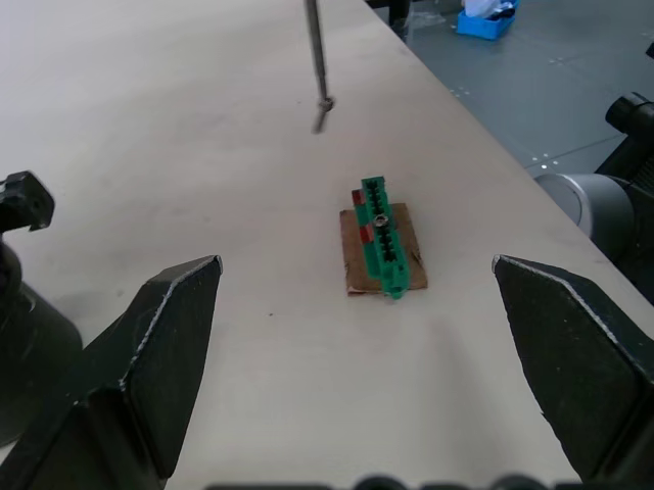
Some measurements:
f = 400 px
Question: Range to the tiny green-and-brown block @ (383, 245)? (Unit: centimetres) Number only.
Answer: 13.0

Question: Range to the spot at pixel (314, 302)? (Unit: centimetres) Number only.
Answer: 14.2

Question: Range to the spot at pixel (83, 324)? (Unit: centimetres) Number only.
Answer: 14.2

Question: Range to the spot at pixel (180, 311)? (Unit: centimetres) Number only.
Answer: 7.5

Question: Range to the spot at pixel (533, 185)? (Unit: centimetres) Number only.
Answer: 16.2

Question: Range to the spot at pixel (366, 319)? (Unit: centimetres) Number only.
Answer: 13.5

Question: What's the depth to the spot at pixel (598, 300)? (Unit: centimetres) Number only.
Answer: 7.1

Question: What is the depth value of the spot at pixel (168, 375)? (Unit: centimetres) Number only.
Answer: 6.9

